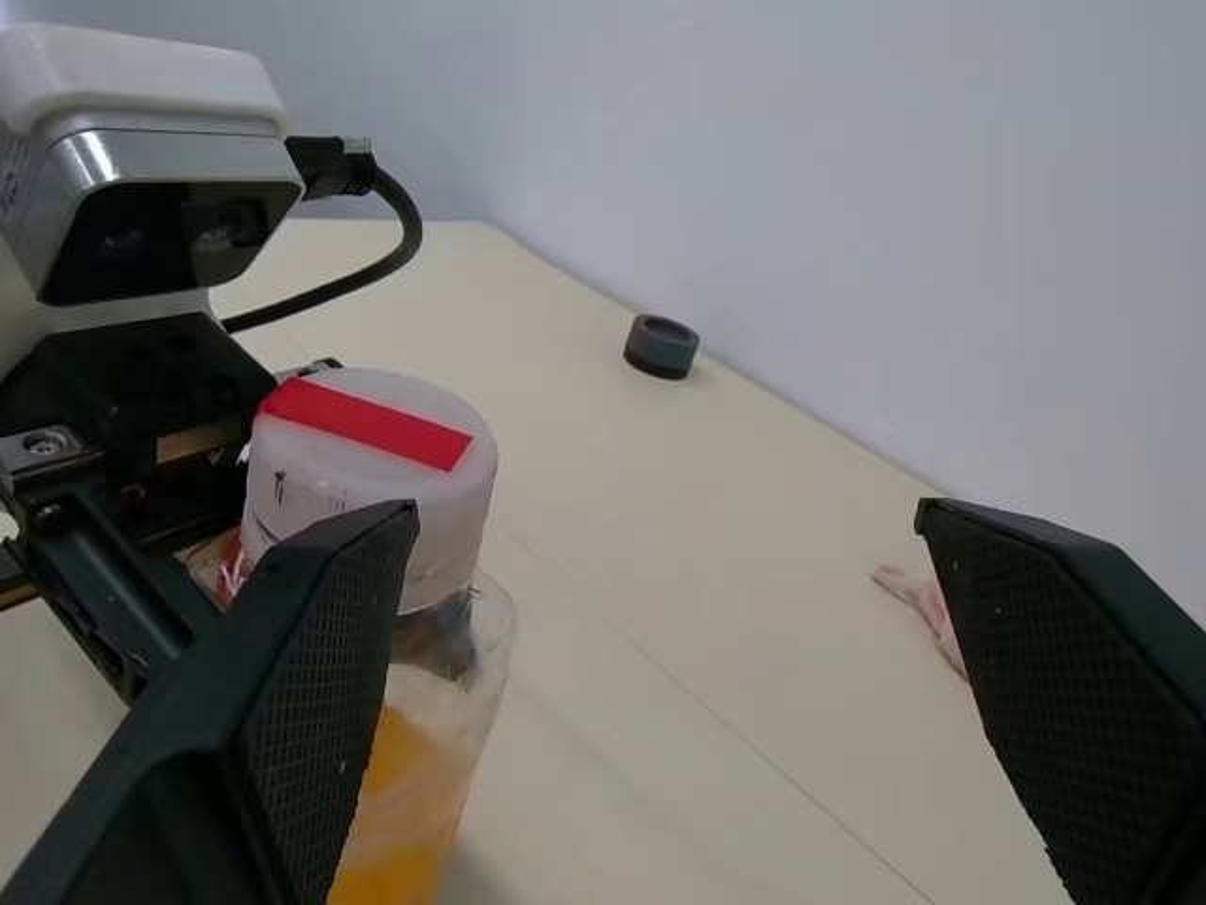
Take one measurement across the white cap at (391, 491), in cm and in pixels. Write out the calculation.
Real size ≈ 3.5 cm
Opposite edges: (250, 461), (486, 511)
Size in pixels = √((486 - 250)² + (511 - 461)²) = 241 px
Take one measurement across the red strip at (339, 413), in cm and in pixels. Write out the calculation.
Real size ≈ 3.1 cm
Opposite edges: (272, 392), (462, 453)
Size in pixels = √((462 - 272)² + (453 - 392)²) = 200 px
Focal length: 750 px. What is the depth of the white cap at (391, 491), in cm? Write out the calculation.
Depth = focal length · real size / size in pixels = 750 · 3.5 / 241 = 10.9 cm
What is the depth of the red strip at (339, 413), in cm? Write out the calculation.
Depth = focal length · real size / size in pixels = 750 · 3.1 / 200 = 11.6 cm
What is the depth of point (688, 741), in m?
0.311
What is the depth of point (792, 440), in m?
0.615
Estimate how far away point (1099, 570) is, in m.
0.072
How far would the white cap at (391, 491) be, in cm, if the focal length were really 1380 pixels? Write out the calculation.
Depth = focal length · real size / size in pixels = 1380 · 3.5 / 241 = 20.0 cm
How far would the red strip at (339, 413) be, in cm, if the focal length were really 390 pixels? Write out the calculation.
Depth = focal length · real size / size in pixels = 390 · 3.1 / 200 = 6.0 cm
